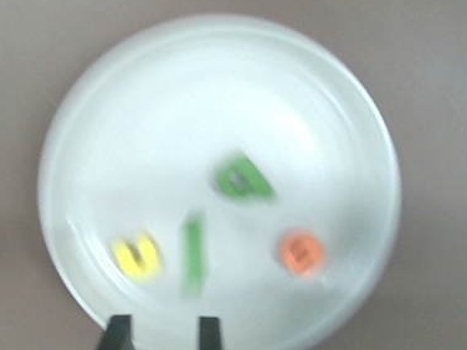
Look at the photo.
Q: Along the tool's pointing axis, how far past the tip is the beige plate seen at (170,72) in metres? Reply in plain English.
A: The approach-axis offset between the TCP and the beige plate seen at (170,72) is 0.115 meters.
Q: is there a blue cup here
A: no
